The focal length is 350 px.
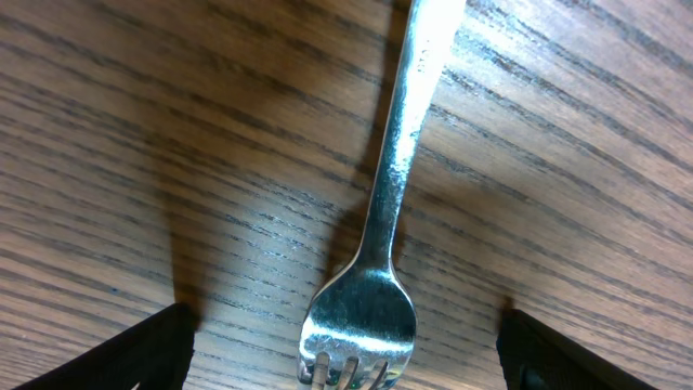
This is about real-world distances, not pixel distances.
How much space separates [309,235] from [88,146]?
0.050m

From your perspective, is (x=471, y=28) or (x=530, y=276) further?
(x=530, y=276)

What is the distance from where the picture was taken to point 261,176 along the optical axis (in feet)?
0.248

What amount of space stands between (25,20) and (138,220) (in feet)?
0.138

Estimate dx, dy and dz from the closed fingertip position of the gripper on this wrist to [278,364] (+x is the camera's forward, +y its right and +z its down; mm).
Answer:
(8, -19, 16)

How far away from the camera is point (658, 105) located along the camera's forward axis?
6.9 cm

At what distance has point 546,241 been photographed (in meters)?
0.083

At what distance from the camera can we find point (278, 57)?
0.065 metres

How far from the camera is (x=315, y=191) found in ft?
0.253

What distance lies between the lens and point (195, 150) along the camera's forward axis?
7.3cm

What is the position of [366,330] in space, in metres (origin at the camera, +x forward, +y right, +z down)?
(0.083, 0.004, 0.032)

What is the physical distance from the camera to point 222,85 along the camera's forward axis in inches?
2.63

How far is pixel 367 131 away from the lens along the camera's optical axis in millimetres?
71

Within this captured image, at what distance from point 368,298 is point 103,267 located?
0.217 ft

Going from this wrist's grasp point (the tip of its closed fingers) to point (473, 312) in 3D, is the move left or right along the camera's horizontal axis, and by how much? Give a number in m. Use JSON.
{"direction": "right", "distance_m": 0.035}

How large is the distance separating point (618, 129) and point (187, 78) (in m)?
0.086

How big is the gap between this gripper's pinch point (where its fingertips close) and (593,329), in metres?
0.070

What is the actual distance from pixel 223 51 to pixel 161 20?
11mm

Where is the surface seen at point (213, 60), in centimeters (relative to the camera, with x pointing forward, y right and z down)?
(6.5, -2.5, -2.5)

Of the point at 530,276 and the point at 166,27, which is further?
the point at 530,276

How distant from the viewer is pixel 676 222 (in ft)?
0.265

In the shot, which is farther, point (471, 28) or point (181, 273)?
point (181, 273)

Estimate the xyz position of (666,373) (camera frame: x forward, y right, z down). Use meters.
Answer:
(0.105, 0.096, 0.053)

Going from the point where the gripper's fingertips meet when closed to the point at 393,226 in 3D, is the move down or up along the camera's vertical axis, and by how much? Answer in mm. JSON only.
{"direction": "up", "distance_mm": 27}

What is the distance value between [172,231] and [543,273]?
91mm
